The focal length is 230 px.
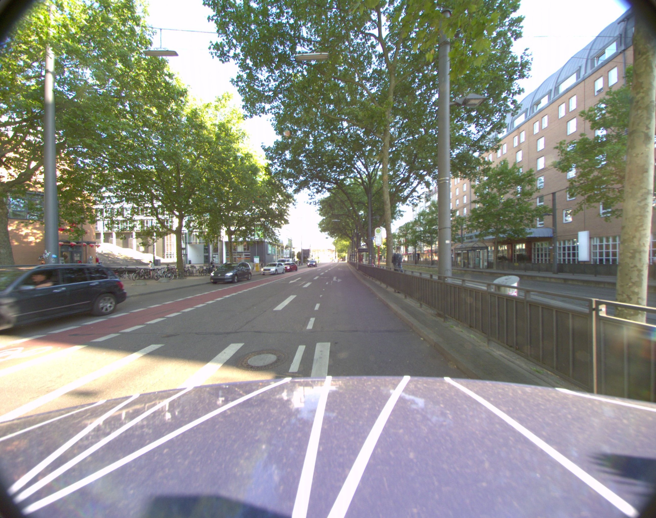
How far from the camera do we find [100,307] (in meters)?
7.12

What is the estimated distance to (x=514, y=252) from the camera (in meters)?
38.7

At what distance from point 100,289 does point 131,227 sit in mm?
15673

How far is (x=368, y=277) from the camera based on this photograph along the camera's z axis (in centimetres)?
1778

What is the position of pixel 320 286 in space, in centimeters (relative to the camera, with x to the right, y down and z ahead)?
(-54, 155, 1438)

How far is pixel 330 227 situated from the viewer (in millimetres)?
42101

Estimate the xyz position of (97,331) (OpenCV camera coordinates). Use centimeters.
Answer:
(-604, 181, 599)

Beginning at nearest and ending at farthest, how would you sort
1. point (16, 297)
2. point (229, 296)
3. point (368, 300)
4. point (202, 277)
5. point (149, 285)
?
point (16, 297)
point (368, 300)
point (229, 296)
point (149, 285)
point (202, 277)

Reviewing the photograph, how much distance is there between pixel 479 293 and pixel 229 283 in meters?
17.8

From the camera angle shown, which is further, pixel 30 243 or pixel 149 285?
pixel 30 243

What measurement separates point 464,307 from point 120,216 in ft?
96.5

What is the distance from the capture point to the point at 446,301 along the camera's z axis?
481cm

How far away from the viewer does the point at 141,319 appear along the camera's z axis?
7.19 m

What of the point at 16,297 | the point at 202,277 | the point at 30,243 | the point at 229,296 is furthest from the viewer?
the point at 30,243

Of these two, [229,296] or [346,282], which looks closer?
[229,296]

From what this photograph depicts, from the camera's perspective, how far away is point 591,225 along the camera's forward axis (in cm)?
2662

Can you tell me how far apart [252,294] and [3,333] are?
769 centimetres

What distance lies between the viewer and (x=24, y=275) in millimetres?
5723

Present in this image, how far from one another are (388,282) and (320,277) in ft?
40.3

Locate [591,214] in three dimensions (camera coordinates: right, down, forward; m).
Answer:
(30.29, -5.46, 26.60)

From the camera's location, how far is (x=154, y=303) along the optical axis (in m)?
9.82

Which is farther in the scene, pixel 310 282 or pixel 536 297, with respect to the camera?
pixel 310 282

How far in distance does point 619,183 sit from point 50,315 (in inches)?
1022
